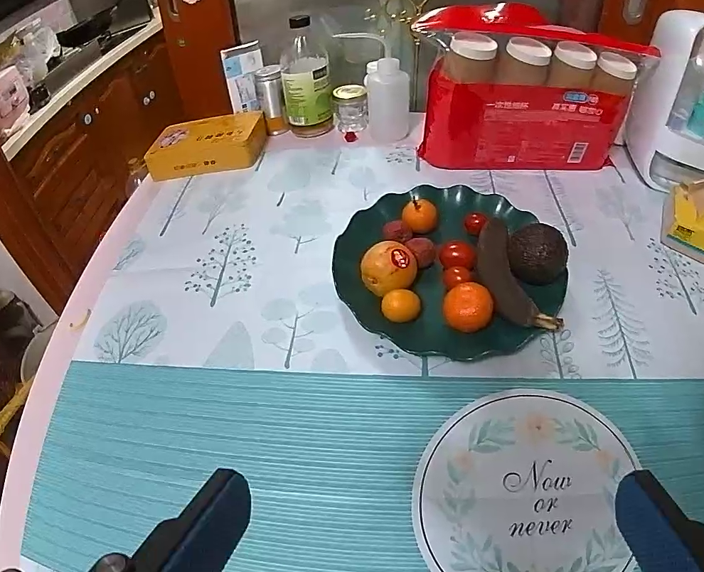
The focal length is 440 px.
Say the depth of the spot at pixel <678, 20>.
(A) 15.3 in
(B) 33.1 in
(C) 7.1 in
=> (A)
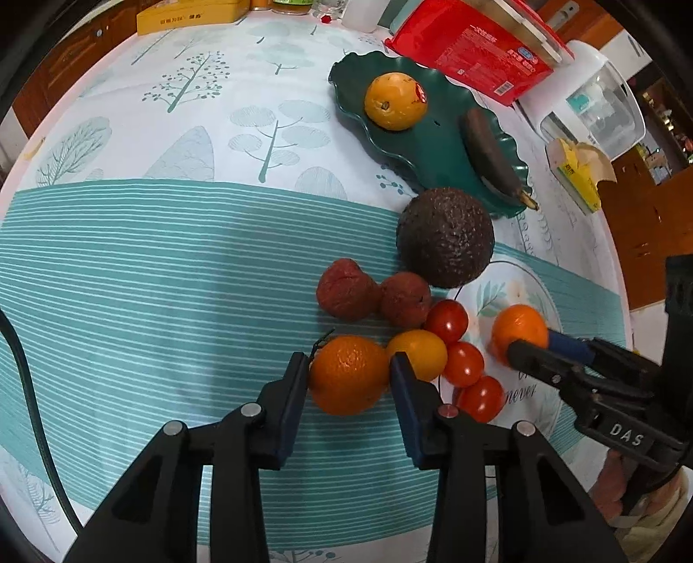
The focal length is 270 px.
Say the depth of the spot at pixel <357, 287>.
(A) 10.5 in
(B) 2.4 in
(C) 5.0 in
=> (C)
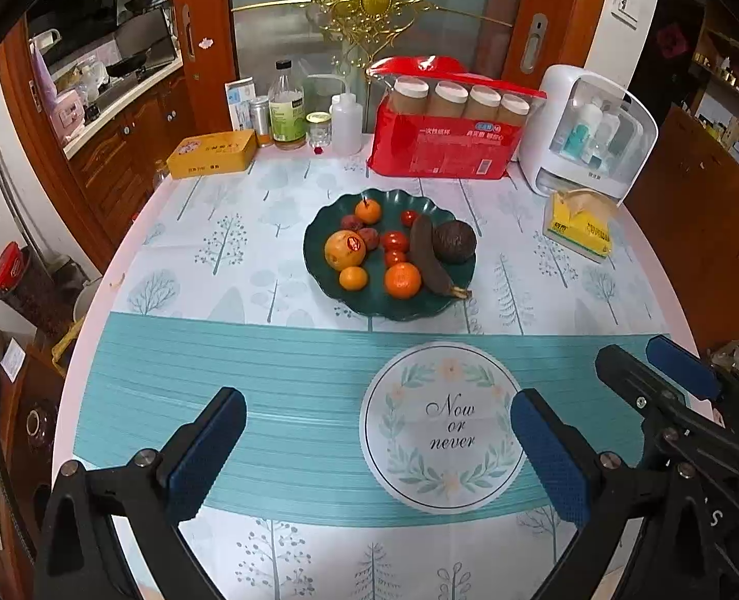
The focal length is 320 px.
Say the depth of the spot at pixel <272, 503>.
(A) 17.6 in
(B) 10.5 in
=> (B)
